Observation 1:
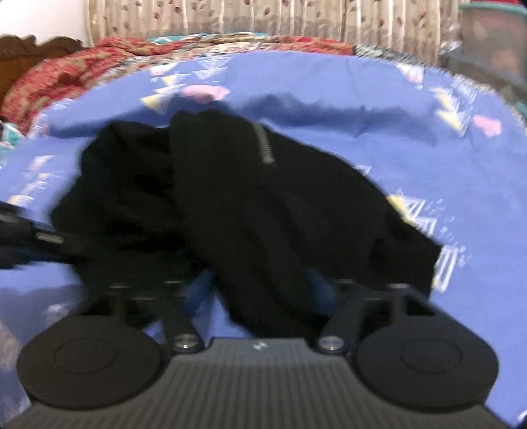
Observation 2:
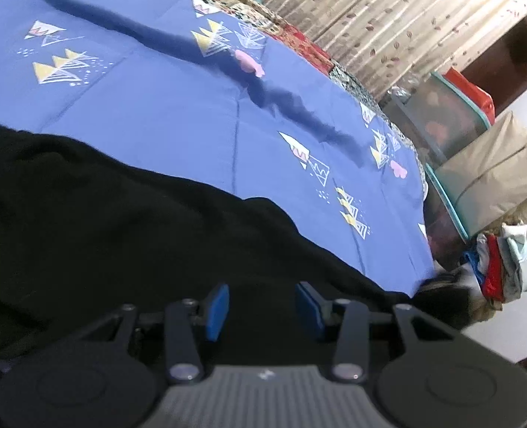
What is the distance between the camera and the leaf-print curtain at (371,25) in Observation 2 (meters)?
1.112 m.
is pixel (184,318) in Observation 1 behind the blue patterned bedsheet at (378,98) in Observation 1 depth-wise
No.
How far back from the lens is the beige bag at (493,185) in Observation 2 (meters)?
0.707 m.
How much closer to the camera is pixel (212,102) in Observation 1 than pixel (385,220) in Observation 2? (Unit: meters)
0.255 m.
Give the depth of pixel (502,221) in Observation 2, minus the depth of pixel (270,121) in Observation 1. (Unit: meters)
0.241 m.
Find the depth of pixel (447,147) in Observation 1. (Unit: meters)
0.349 m.
